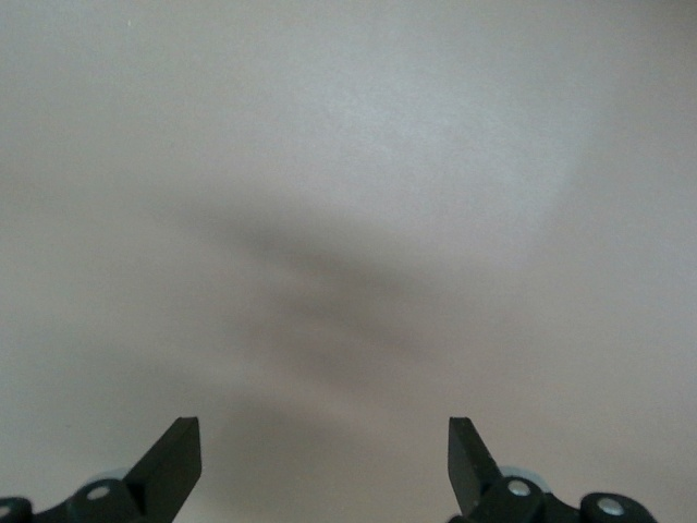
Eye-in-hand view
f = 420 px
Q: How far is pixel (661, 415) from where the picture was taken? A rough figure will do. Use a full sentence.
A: In this image, the depth of pixel (661, 415) is roughly 39 cm.
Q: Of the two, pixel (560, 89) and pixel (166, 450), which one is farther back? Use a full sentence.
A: Of pixel (560, 89) and pixel (166, 450), the camera is farther from pixel (560, 89).
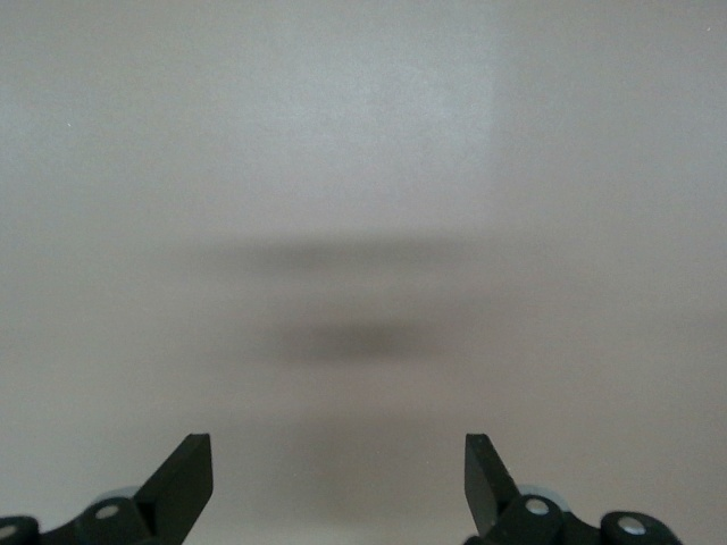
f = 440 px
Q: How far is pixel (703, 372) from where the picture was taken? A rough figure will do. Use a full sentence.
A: In this image, the depth of pixel (703, 372) is roughly 46 cm.
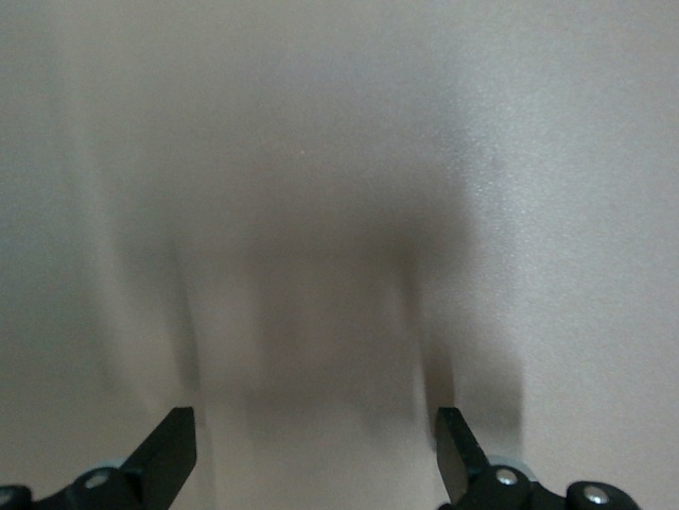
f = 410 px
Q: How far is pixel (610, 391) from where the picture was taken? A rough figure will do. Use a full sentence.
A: In this image, the depth of pixel (610, 391) is roughly 14 cm.
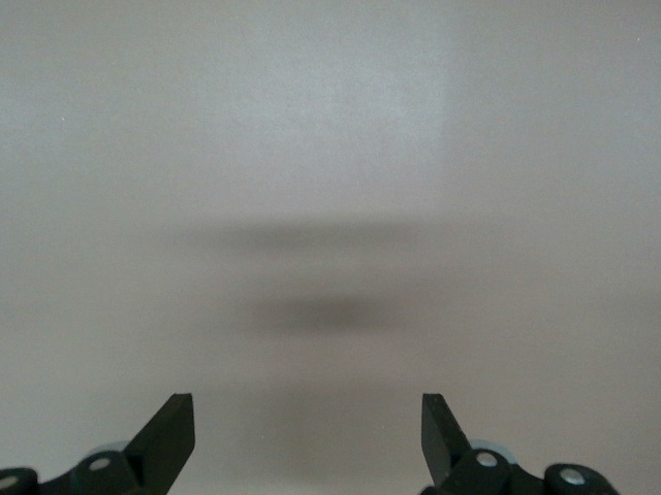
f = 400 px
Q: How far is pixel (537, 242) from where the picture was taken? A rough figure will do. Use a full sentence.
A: In this image, the depth of pixel (537, 242) is roughly 43 cm.
